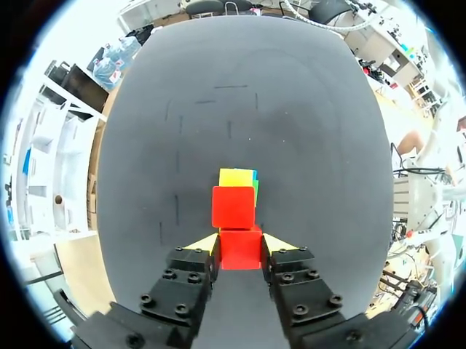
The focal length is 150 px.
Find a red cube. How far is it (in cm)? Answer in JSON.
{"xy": [234, 211], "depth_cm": 10.3}
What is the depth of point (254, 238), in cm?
10.9
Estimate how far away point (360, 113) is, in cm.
24.3
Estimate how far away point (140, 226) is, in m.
0.219
